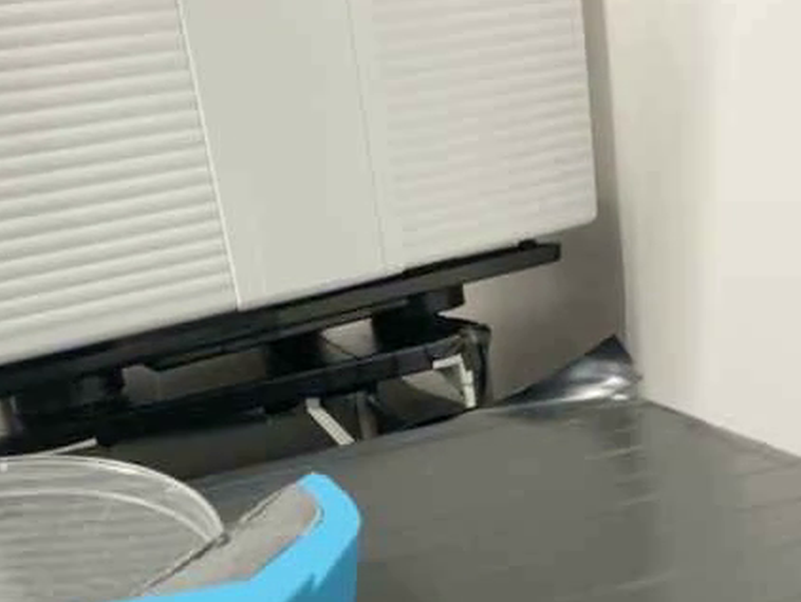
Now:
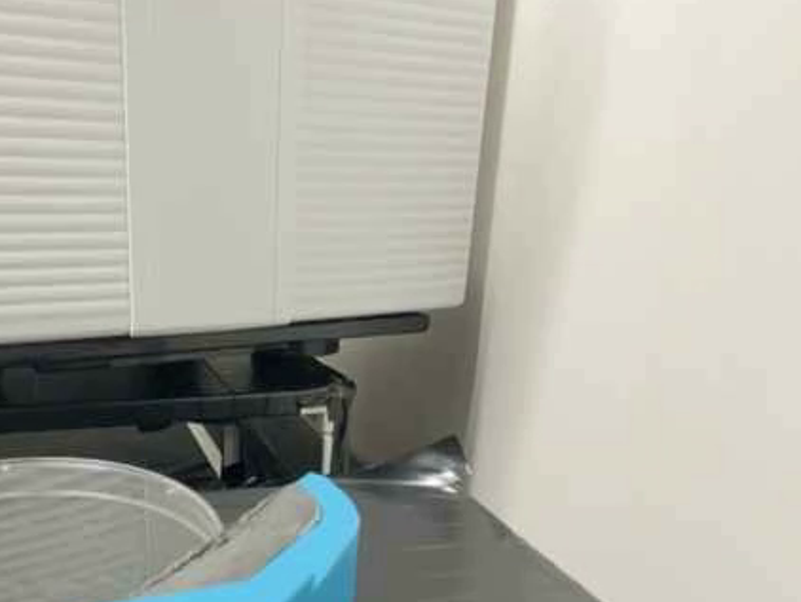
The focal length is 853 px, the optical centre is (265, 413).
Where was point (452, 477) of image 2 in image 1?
[619, 383]
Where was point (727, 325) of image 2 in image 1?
out of view
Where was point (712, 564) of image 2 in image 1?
out of view
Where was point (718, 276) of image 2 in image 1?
out of view
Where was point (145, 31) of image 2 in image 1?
out of view
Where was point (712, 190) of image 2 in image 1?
out of view
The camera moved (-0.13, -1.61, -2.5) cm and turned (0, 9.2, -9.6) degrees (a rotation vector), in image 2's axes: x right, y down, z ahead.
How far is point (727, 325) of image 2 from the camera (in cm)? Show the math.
Match in image 1: out of view, so can't triangulate
Depth by eye ≈ 37.3 cm
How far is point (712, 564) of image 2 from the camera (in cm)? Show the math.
Match in image 1: out of view, so can't triangulate
Depth by eye ≈ 39.6 cm
